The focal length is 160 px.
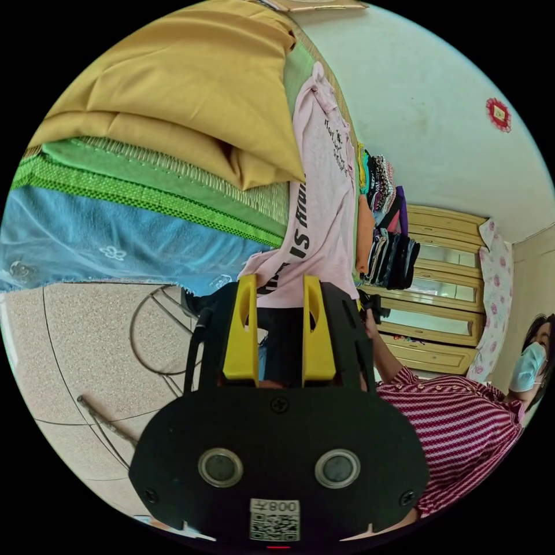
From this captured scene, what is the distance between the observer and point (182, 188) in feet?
0.229

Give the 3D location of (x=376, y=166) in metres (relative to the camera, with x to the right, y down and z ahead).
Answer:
(0.581, -0.697, 0.713)

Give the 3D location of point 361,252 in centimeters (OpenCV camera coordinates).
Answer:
(41.4, -15.1, 74.8)

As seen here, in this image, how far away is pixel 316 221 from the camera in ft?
0.704

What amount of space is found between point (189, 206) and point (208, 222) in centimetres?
1.8

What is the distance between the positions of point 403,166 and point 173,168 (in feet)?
4.649

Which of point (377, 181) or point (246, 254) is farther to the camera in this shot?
point (377, 181)

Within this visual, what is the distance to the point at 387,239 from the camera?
37.15 inches

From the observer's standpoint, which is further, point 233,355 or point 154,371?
point 154,371

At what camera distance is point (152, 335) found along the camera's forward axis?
0.474m

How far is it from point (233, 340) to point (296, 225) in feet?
0.446

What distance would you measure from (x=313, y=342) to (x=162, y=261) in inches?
4.71

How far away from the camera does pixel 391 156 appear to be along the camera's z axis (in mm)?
732

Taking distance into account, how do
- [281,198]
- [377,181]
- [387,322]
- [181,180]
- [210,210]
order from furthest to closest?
[387,322] → [377,181] → [281,198] → [210,210] → [181,180]

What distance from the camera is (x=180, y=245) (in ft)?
0.321

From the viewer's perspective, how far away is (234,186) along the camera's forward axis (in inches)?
3.87

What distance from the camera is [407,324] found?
1190 mm

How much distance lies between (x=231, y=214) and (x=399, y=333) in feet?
5.424

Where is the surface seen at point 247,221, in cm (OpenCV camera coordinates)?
(-2.5, -4.7, 11.7)

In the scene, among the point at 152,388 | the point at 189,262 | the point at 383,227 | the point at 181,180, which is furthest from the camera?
the point at 383,227

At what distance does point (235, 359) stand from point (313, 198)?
227 millimetres

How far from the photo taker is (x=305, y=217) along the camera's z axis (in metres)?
0.189

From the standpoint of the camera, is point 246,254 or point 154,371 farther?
point 154,371
